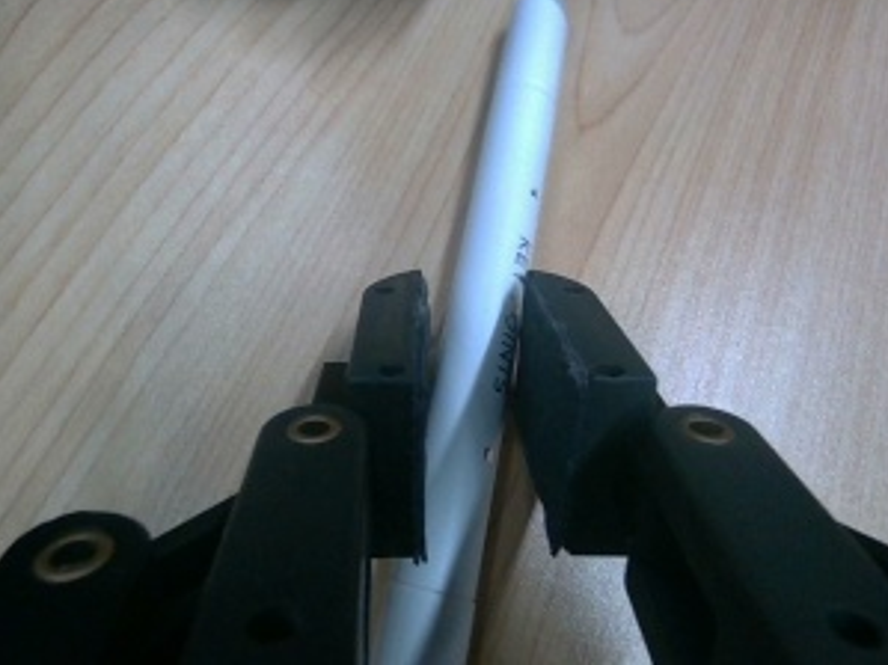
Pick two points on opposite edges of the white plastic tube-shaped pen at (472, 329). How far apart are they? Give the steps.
Physical size ≈ 1.1 cm
Edges: (445, 325), (515, 336)
Size in the image = sqrt((515 - 445)^2 + (336 - 325)^2) = 71 px
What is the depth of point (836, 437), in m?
0.11
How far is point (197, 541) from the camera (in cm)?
6.5
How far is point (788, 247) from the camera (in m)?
0.12
